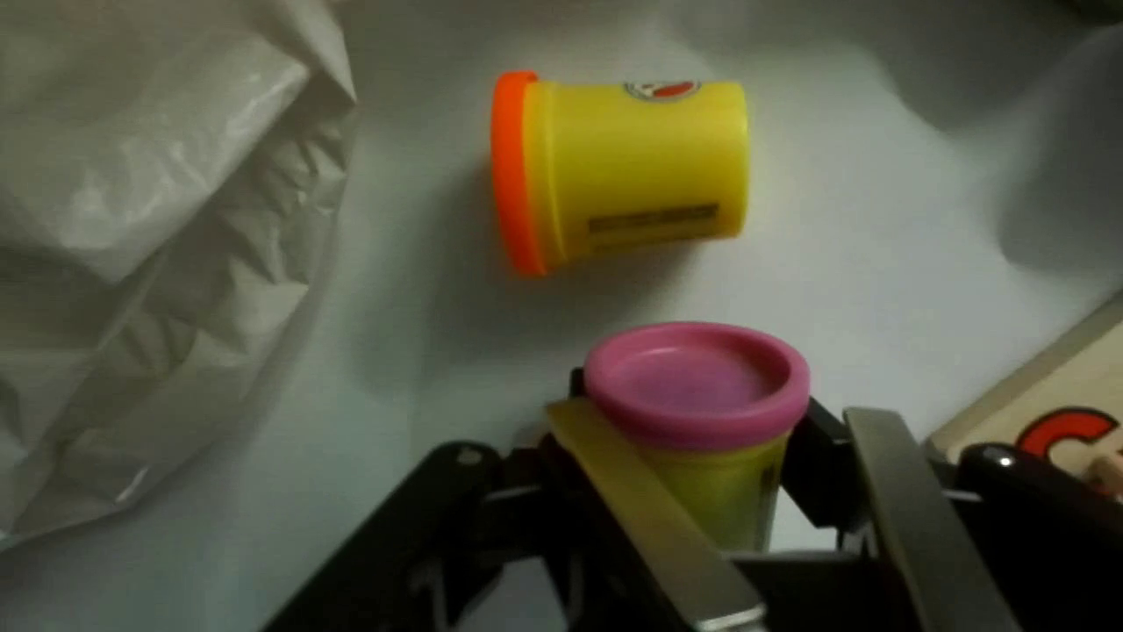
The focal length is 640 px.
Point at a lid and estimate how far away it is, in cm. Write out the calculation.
Position in the image: (697, 380)
Opposite edges: (586, 382), (809, 389)
Size in pixels = √((809 - 586)² + (389 - 382)²) = 223 px
Actual size ≈ 4.6 cm
Distance from the camera = focal length · actual size / size in pixels = 640 · 4.6 / 223 = 13.2 cm
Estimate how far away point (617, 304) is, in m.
0.193
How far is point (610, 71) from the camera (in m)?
0.177
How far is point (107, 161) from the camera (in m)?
0.139
